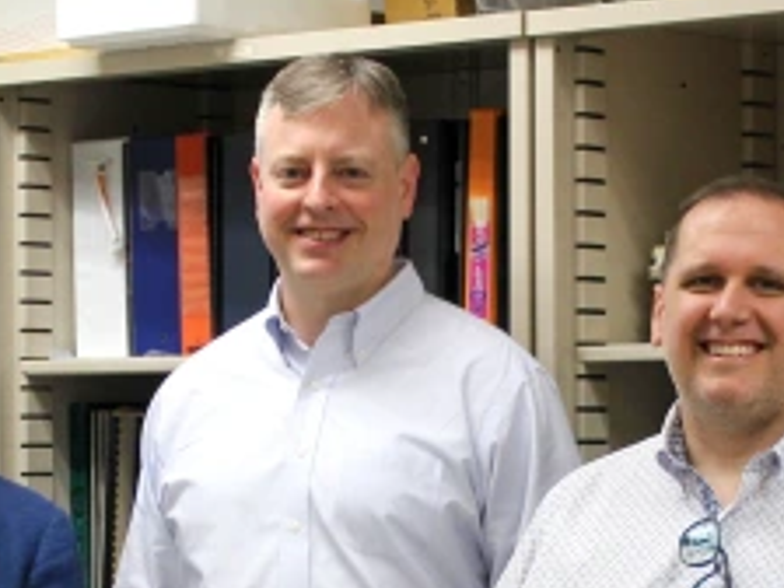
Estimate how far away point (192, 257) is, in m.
3.533
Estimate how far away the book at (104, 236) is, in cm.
364.3
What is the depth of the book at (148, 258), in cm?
358.6
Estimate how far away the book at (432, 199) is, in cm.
331.6
